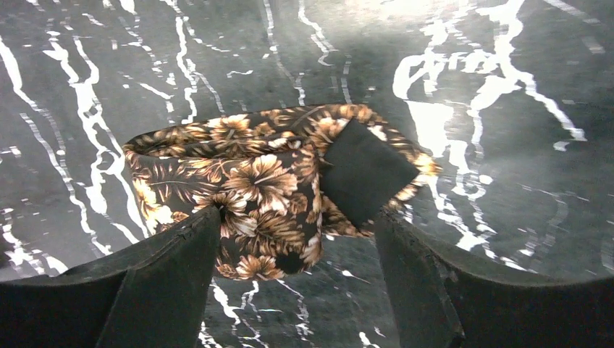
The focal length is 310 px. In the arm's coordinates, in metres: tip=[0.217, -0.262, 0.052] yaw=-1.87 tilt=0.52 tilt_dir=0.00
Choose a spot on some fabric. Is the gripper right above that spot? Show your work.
Fabric: at (240, 162)
Going straight down, the gripper lands at: (296, 214)
Gap right in the picture ~ -0.021 m
Gap up in the picture ~ 0.029 m
Picture right, in the arm's axes = (cos(yaw), sin(yaw)) = (cos(-1.87), sin(-1.87)) = (-0.295, -0.956)
Picture up, in the arm's axes = (-sin(yaw), cos(yaw)) = (0.956, -0.295)
Move = gap right * picture right + gap up * picture up = -0.021 * (-0.295, -0.956) + 0.029 * (0.956, -0.295) = (0.034, 0.012) m
Target = tip + move = (0.217, -0.262) + (0.034, 0.012) = (0.251, -0.250) m
Distance to move = sqrt(0.034**2 + 0.012**2) = 0.036 m
Lined up (within 0.02 m)? 0.036 >= 0.02, so no
